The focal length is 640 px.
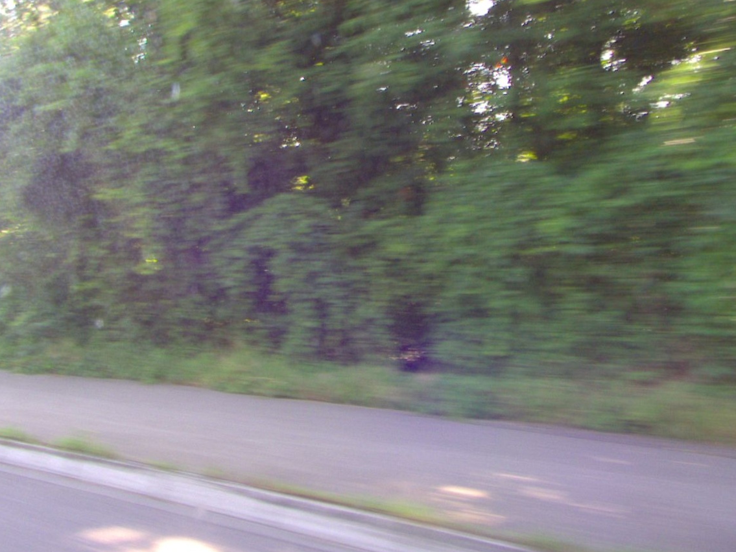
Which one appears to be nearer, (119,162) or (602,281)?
(602,281)

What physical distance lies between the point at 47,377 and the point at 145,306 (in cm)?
183

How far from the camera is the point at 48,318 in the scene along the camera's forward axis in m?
11.3

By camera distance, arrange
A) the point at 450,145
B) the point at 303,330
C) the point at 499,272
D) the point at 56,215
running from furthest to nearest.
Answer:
1. the point at 56,215
2. the point at 303,330
3. the point at 450,145
4. the point at 499,272

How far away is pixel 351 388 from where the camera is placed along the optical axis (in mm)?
7671

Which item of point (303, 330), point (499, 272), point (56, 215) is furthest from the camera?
point (56, 215)

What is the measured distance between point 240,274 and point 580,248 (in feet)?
16.3

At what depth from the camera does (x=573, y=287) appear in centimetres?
853

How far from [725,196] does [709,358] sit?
157cm

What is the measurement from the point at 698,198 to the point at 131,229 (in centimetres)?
713

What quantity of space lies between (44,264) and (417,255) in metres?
7.27

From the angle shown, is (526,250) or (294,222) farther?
(294,222)

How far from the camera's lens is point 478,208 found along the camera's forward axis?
26.8 feet

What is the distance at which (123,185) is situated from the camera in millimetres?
9436

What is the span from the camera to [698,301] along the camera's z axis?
715 cm

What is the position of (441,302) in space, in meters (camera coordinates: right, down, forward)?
(0.94, 0.34, 8.52)

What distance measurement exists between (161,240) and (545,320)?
5.54m

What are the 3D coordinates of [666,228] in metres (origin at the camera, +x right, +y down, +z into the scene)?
(3.17, -0.50, 7.28)

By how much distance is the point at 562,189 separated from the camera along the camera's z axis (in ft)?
25.3

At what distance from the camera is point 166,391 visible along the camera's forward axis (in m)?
8.19

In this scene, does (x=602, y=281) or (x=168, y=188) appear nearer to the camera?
(x=602, y=281)

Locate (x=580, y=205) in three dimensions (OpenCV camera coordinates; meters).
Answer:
(2.31, -0.75, 7.33)

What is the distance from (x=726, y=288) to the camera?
21.9 feet
